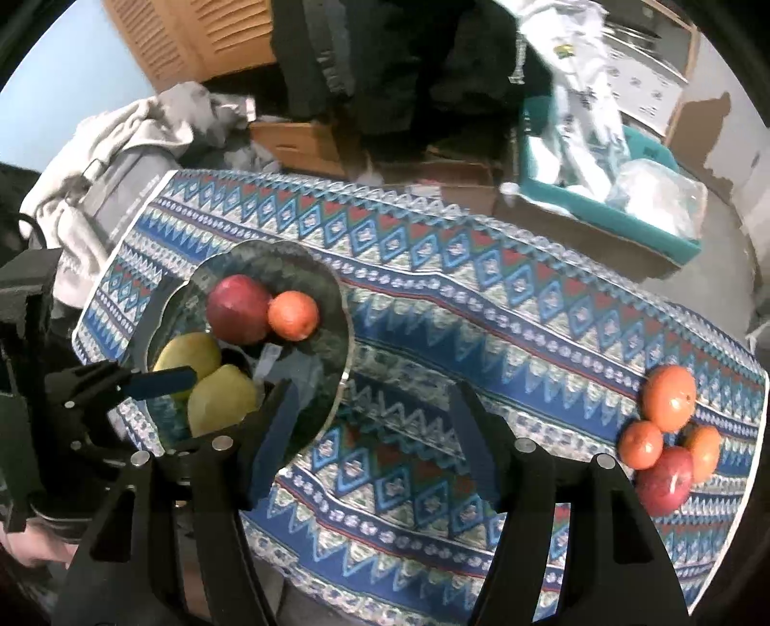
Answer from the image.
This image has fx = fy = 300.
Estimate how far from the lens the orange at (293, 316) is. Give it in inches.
I'd say 10.2 in.
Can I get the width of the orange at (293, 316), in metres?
0.049 m wide.
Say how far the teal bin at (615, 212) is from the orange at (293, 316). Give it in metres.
0.433 m
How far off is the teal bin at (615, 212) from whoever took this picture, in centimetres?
Maybe 29.2 cm.
